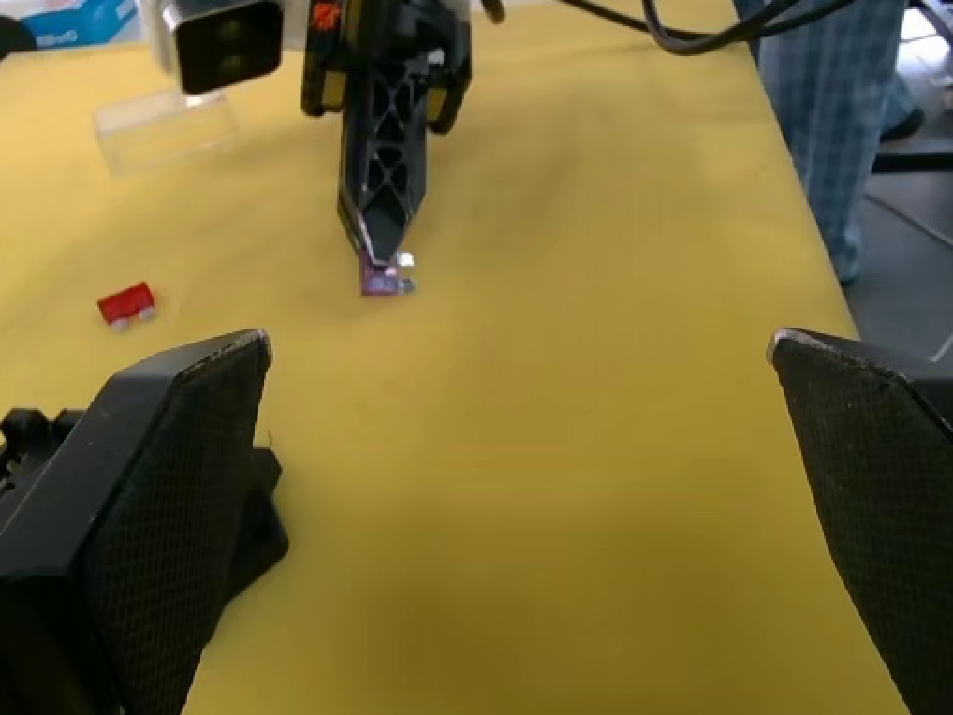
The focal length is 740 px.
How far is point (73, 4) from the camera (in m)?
0.603
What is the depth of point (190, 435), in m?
0.074
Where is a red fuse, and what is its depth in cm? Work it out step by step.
Location: (131, 304)
Edge pixels: (104, 317), (153, 297)
Span in pixels = √((153 - 104)² + (317 - 297)²) = 53 px
Actual span ≈ 1.8 cm
Distance = focal length · actual span / span in pixels = 740 · 1.8 / 53 = 25.1 cm
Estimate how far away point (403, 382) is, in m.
0.219
